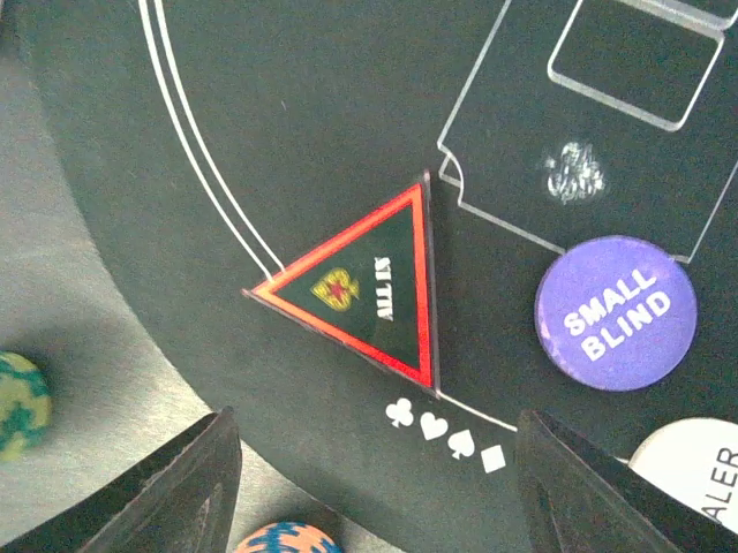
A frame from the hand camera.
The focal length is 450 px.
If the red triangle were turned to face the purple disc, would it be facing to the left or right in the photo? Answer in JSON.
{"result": "right"}
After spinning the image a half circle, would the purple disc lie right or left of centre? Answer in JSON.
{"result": "left"}
